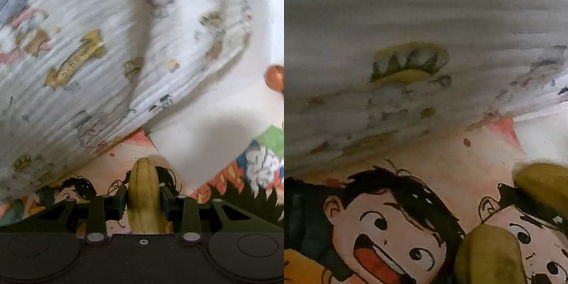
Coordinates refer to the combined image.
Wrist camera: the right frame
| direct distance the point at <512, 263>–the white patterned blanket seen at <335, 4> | 11 centimeters. |
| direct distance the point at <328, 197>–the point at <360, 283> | 5 centimeters. |
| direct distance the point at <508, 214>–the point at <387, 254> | 10 centimeters. |
